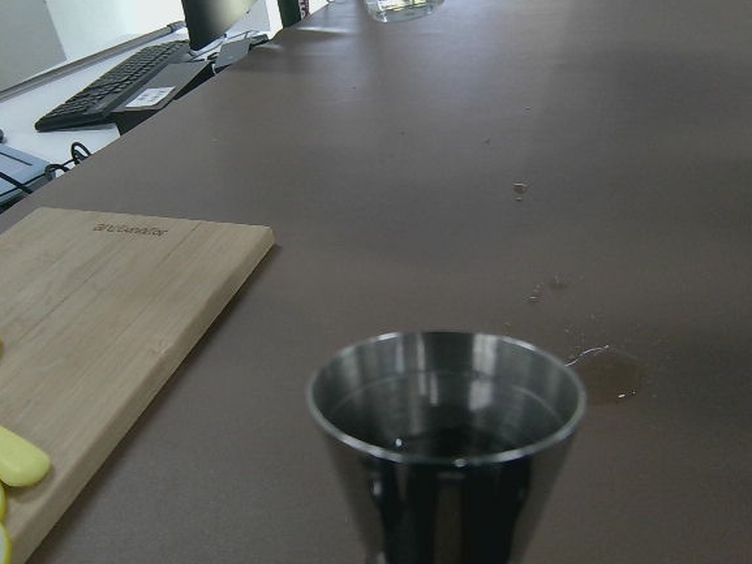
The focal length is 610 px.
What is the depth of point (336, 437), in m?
0.097
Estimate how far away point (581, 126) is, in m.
0.623
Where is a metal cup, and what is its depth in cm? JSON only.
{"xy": [448, 426], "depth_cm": 12.6}
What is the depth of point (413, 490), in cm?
9.4
